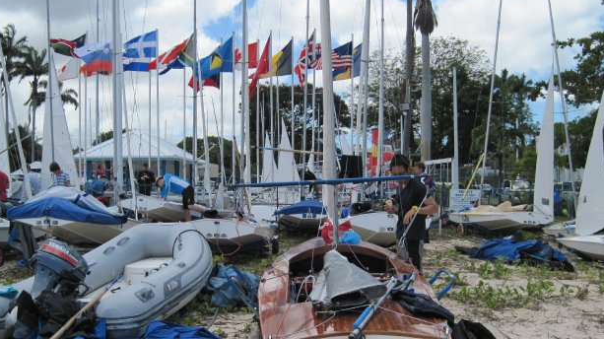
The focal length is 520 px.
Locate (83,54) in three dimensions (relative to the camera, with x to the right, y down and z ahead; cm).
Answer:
(-661, -347, 1557)

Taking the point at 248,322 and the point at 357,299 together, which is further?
the point at 248,322

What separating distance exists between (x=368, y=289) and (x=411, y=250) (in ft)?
7.81

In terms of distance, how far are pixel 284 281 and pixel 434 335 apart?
1.69 meters

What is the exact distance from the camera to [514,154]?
37.8 m

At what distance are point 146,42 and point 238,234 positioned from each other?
10.7m

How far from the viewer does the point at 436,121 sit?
3833cm

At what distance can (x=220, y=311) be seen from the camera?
20.2ft

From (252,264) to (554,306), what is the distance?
15.8 ft

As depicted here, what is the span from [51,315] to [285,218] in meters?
7.87

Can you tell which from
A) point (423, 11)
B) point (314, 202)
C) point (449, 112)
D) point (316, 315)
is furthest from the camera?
point (449, 112)

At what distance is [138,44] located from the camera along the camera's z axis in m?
17.4

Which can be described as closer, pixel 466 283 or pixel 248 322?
pixel 248 322

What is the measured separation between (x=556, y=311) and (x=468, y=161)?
34.9 meters

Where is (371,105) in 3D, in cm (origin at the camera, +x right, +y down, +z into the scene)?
(498, -453, 3745)

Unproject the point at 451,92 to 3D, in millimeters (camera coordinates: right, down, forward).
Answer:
(10386, -5368, 36692)

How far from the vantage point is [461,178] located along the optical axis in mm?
28016

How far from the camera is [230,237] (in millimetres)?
8971

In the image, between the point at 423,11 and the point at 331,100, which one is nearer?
the point at 331,100

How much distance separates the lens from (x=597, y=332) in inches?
212

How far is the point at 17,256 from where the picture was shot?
9.52 m

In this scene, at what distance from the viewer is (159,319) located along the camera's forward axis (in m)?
5.14

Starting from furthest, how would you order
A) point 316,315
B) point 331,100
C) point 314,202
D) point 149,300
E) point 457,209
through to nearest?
point 457,209 > point 314,202 > point 331,100 > point 149,300 > point 316,315
